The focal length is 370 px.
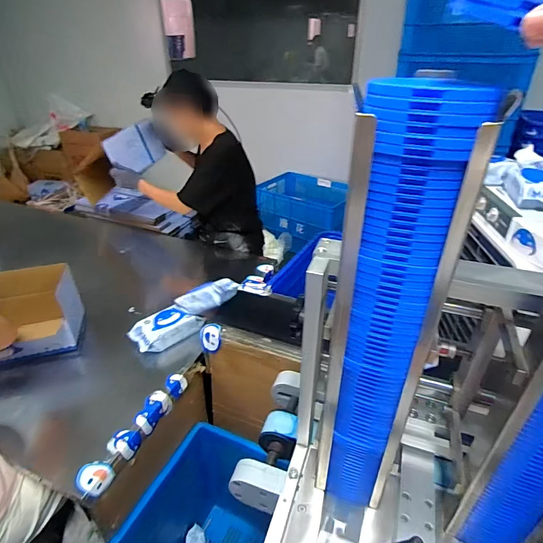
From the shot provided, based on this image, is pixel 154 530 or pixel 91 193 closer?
pixel 154 530

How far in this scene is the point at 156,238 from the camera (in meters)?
1.992

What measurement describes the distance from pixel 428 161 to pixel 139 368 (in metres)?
1.019

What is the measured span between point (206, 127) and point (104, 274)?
97.0 cm

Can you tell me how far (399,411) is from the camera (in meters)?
0.440

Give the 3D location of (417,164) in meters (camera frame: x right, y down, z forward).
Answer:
(0.117, -0.086, 0.294)

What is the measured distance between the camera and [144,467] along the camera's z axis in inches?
37.94

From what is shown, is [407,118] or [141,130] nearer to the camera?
[407,118]

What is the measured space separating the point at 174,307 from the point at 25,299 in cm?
58.2

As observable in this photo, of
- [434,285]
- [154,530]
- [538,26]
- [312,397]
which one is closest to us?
[538,26]

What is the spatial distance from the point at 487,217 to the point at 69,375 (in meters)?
1.338

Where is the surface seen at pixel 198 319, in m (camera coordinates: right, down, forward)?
(-0.231, 0.152, 1.167)

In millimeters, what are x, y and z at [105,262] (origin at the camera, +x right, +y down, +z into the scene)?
(-917, -49, 2031)

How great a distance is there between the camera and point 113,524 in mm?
877

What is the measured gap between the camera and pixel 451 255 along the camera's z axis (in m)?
0.323

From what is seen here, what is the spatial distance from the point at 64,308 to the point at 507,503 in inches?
45.35

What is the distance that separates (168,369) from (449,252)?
98.6 centimetres

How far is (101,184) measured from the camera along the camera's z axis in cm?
186.7

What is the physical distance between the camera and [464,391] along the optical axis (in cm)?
55.9

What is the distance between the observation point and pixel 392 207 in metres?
0.320

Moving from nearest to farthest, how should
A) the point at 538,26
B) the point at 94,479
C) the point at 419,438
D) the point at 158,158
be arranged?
1. the point at 538,26
2. the point at 419,438
3. the point at 94,479
4. the point at 158,158

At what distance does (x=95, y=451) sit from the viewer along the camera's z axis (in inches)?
37.44

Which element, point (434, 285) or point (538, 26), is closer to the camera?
point (538, 26)
